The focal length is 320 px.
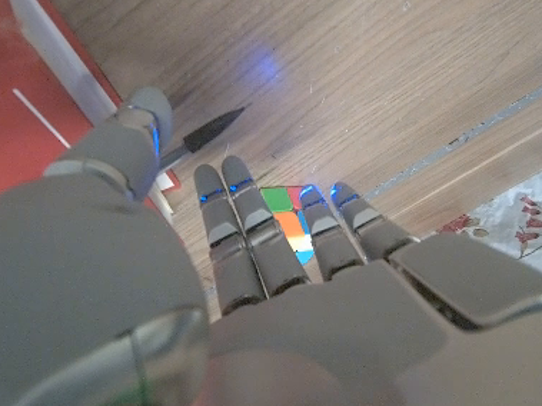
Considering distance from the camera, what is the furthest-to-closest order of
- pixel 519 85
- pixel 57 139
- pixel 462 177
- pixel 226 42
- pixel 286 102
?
pixel 462 177 > pixel 519 85 > pixel 286 102 > pixel 226 42 > pixel 57 139

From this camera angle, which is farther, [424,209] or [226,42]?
[424,209]

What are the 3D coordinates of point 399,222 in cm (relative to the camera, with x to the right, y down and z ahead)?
(18.6, 2.6, 45.0)

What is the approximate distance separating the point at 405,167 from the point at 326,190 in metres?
0.094

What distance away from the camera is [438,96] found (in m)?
0.260

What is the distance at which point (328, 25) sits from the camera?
0.177 metres

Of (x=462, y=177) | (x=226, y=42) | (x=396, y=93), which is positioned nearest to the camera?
(x=226, y=42)

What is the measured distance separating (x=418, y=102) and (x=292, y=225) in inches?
5.39

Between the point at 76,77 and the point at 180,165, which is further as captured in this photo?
the point at 180,165

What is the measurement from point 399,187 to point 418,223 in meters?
0.147

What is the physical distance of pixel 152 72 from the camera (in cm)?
16.5

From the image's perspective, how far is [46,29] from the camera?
12.7cm

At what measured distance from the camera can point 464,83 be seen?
258 mm

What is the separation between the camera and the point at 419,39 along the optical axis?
20.7 centimetres

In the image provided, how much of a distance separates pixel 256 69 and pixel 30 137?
0.364 ft

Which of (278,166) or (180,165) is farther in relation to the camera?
(278,166)

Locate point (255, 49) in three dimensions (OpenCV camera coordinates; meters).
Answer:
(-0.008, -0.076, 0.174)

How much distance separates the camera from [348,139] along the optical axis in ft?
0.862

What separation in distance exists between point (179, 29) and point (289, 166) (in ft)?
0.435

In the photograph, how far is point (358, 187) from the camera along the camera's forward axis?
0.330 metres

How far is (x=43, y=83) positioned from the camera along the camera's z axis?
0.116m

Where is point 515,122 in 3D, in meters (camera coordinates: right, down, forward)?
(0.271, -0.082, 0.343)

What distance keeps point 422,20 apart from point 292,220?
15.4cm
